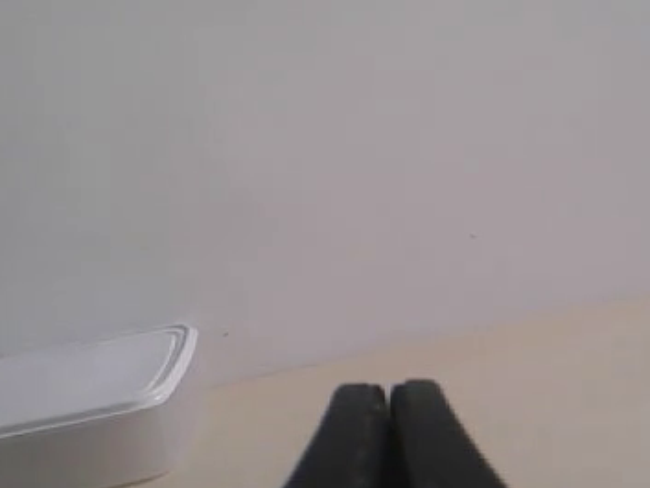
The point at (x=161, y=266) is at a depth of 74.9 cm.
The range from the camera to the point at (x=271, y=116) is 70.5 cm.
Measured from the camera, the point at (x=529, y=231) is 73.8 cm away.
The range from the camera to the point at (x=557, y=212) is 73.3 cm.
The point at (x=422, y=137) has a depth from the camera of 71.1 cm.
